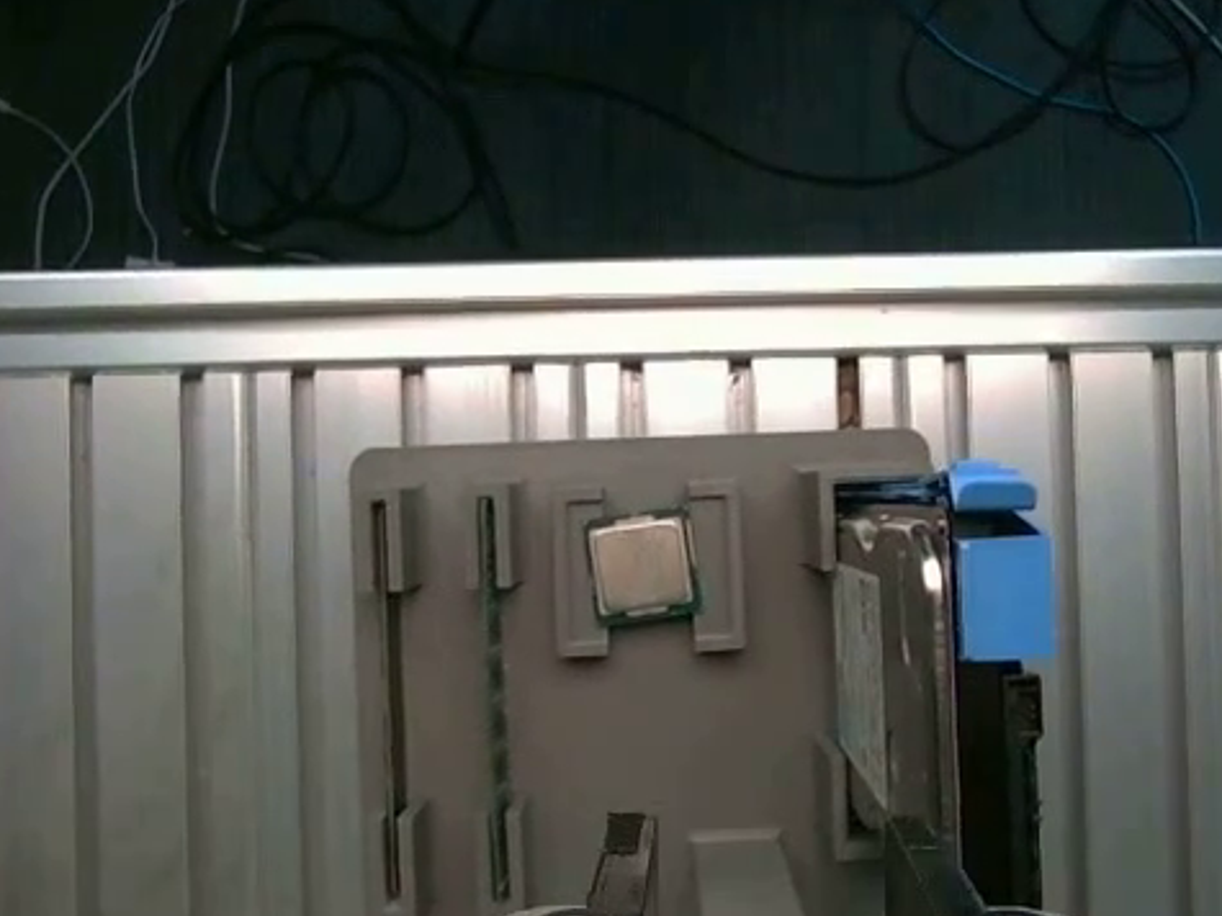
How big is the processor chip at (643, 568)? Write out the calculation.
Real span ~ 3.7 cm
Edges: (636, 514), (650, 622)
Span in the image = sqrt((650 - 636)**2 + (622 - 514)**2) = 109 px
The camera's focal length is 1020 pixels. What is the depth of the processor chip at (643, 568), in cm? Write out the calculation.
Depth = focal length * real span / span in the image = 1020 * 3.7 / 109 = 34.6 cm
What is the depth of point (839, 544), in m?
0.329
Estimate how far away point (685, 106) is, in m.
1.219
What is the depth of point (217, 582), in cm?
36.5
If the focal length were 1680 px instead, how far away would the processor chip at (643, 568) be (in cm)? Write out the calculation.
Depth = focal length * real span / span in the image = 1680 * 3.7 / 109 = 57.0 cm
